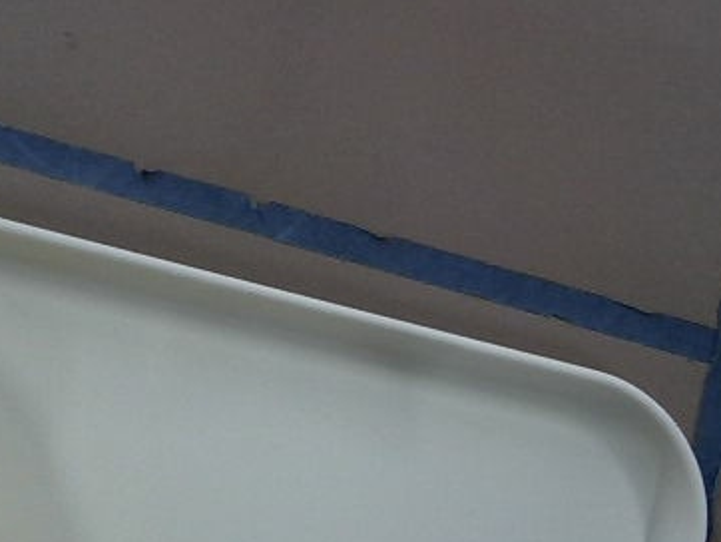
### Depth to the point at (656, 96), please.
Approximately 25.9cm.

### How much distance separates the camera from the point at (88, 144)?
24.9cm from the camera.

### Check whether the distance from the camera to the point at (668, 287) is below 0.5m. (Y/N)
Y.

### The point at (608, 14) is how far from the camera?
26.3cm, roughly.

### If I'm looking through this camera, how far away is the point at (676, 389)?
Estimated at 24.6cm.

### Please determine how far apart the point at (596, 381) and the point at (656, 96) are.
About 8.6cm apart.

